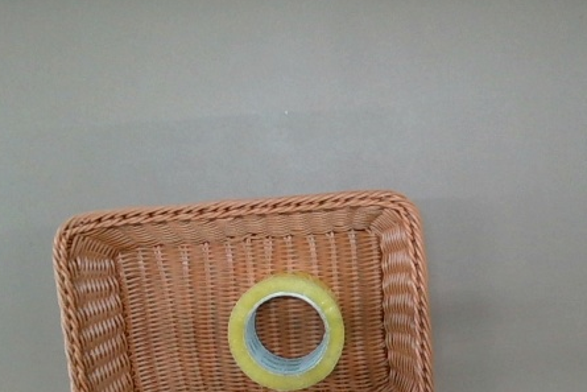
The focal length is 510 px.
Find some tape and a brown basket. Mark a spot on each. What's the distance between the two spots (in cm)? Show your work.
Tape: pixel (275, 371), depth ≈ 49.2 cm
Brown basket: pixel (151, 279), depth ≈ 52.7 cm
Gap in the image plane ≈ 15.9 cm
Depth gap = 52.7 - 49.2 = 3.5 cm
Distance = sqrt(gap in the image plane^2 + depth gap^2) = sqrt(15.9^2 + 3.5^2) = 16.3 cm
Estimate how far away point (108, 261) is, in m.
0.518
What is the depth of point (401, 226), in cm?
47.6
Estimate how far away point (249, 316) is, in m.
0.480
